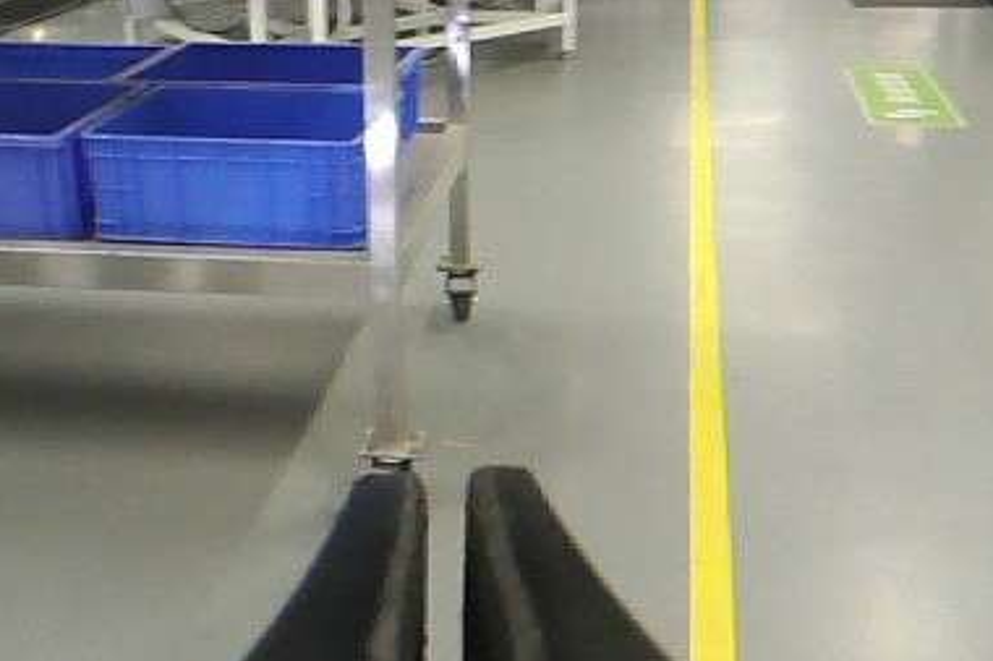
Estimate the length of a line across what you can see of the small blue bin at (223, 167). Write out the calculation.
Physical size ~ 40.6 cm
Opposite edges: (90, 167), (364, 167)
Size in the image = 364 - 90 = 274 px
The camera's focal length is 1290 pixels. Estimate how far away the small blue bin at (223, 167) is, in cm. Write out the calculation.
Depth = focal length * physical size / size in the image = 1290 * 40.6 / 274 = 191.1 cm
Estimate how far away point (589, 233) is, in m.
2.678
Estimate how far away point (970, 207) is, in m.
3.135
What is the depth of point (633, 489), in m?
1.727
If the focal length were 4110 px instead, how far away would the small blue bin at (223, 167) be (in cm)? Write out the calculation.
Depth = focal length * physical size / size in the image = 4110 * 40.6 / 274 = 609.0 cm
